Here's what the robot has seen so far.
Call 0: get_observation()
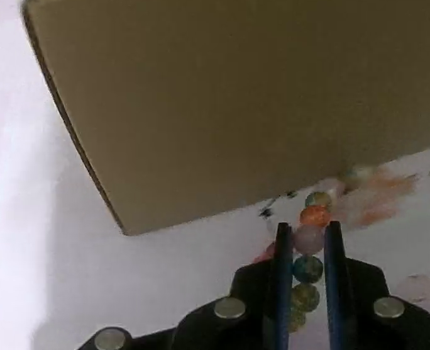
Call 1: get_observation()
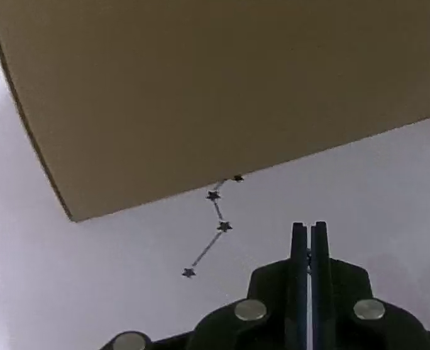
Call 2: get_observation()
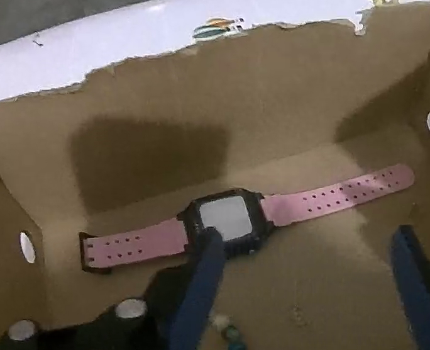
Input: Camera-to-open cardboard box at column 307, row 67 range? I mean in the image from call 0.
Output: 0.118m
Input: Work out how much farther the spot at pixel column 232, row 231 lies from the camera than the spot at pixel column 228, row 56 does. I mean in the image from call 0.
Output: 0.063m
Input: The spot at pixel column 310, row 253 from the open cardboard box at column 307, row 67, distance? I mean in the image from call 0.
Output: 0.063m
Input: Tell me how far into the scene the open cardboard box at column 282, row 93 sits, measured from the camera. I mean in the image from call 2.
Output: 0.213m
